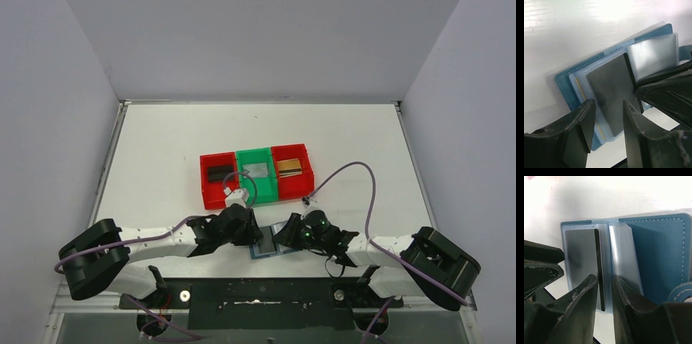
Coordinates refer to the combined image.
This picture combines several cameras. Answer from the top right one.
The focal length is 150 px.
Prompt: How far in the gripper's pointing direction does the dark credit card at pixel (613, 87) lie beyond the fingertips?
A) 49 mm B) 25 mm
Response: B)

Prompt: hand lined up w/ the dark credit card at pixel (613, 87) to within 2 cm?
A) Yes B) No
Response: A)

